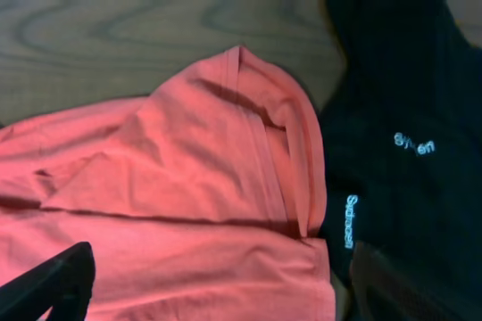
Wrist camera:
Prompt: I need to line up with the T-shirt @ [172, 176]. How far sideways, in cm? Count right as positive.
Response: -5.5

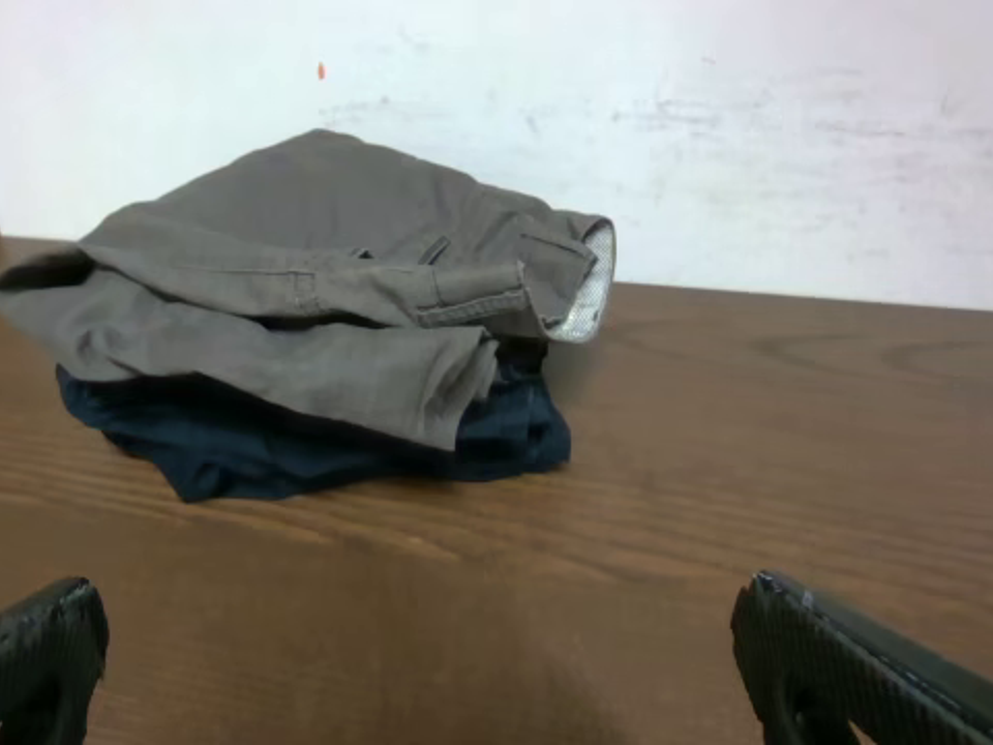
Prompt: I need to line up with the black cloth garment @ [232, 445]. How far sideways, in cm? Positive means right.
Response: -9.7

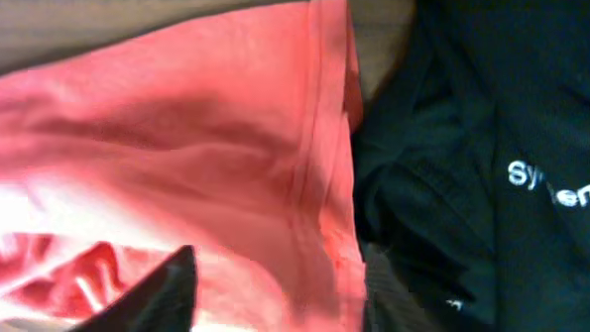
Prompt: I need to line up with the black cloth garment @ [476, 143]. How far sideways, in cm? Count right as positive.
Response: +9.9

